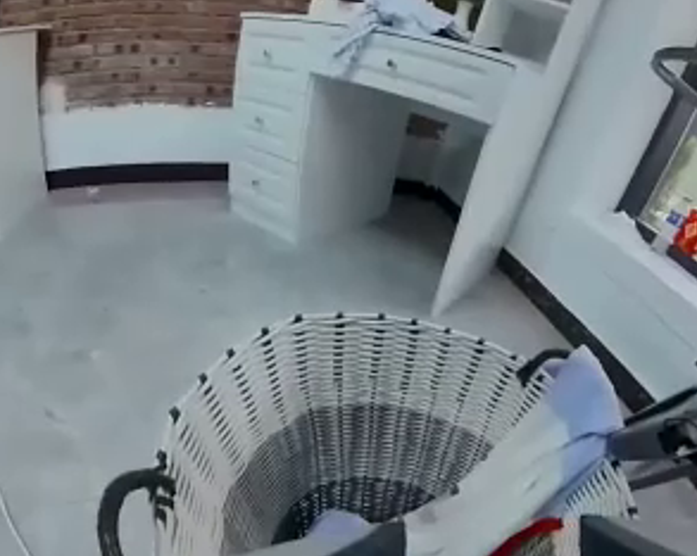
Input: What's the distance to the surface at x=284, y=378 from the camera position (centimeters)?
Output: 40.8 cm
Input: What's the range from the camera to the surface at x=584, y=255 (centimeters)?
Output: 103.4 cm
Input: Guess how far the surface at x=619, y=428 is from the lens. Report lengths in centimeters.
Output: 22.3 cm
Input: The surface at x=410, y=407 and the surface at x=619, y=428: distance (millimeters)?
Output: 274 mm
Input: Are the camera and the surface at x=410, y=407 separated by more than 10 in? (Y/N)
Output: Y
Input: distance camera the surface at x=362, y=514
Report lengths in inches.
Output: 19.8 in
